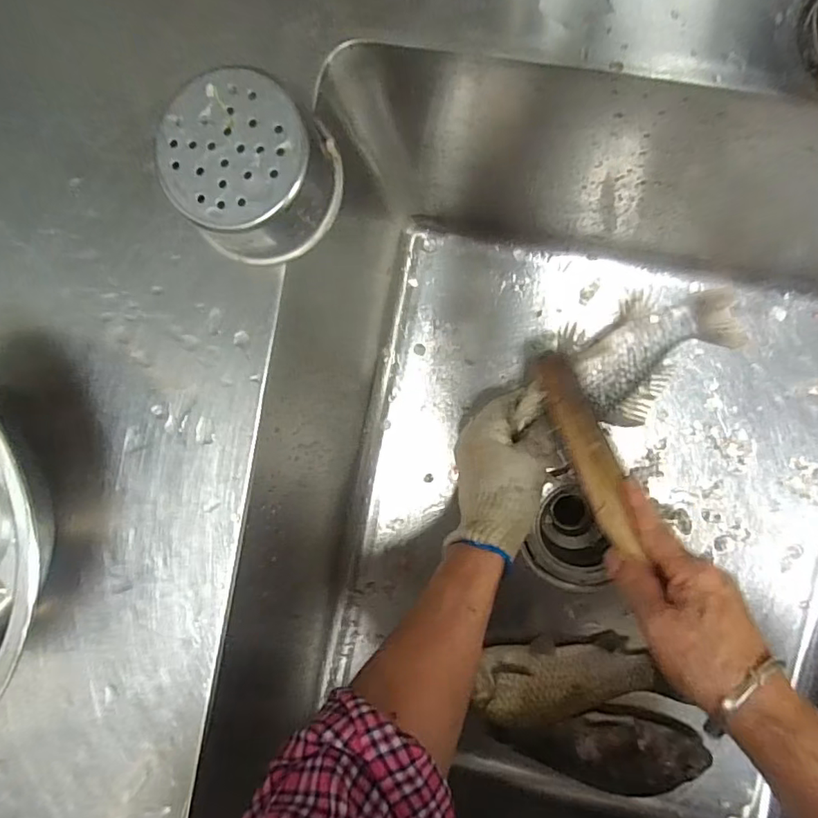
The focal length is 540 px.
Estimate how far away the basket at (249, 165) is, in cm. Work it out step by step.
Opposite edges: (177, 94), (322, 237)
Physical size ≈ 8.7 cm
Size in pixels = √((322 − 177)² + (237 − 94)²) = 204 px
Depth = focal length × physical size / size in pixels = 540 × 8.7 / 204 = 23.0 cm
